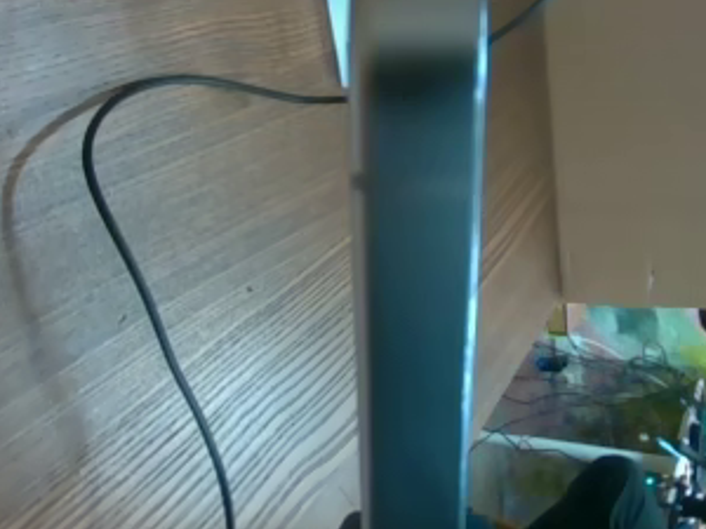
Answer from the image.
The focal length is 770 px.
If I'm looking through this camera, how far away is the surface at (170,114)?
around 375 mm

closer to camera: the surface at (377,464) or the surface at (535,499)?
the surface at (377,464)

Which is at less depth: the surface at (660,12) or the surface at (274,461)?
the surface at (274,461)

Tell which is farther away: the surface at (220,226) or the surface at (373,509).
the surface at (220,226)

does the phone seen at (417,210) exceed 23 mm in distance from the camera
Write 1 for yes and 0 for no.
1

